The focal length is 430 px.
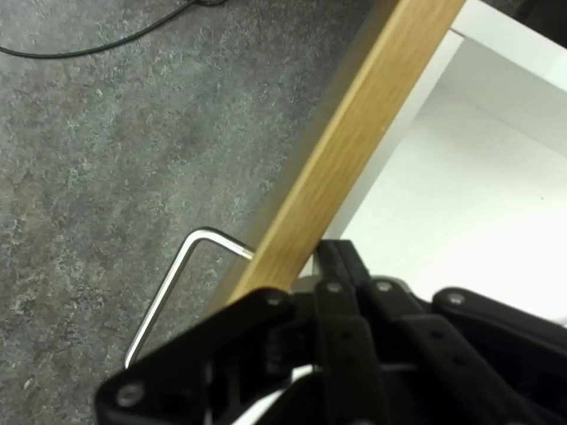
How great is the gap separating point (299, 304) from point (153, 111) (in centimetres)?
90.9

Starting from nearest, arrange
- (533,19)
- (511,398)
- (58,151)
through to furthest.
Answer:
1. (511,398)
2. (533,19)
3. (58,151)

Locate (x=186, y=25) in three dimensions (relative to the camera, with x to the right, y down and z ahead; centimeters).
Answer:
(-20.7, -39.9, 90.9)

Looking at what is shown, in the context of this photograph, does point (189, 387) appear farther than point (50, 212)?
No

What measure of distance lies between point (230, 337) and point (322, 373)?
26 millimetres

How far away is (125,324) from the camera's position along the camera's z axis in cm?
106.6

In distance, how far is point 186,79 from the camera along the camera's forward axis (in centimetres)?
93.3

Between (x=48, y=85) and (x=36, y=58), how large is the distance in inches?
2.46

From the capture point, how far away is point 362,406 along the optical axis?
0.076m

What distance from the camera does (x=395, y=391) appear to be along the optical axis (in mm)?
91

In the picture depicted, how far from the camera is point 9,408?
1134 millimetres

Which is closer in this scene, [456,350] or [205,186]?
[456,350]

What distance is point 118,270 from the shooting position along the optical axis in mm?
1034

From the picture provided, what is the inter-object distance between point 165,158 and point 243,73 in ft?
0.844

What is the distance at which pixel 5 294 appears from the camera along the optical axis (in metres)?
1.059

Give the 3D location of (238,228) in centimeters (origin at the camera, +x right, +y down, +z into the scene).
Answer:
(-10.4, 3.8, 99.8)

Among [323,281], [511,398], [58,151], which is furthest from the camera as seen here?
[58,151]

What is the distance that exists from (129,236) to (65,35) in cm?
47.1

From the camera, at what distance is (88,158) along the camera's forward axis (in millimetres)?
977

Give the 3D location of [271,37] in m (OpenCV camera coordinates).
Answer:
(-0.027, -0.368, 0.911)

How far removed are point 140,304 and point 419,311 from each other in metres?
1.033

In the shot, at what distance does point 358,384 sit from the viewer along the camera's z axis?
0.082 metres

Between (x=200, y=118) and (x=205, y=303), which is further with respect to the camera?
(x=205, y=303)
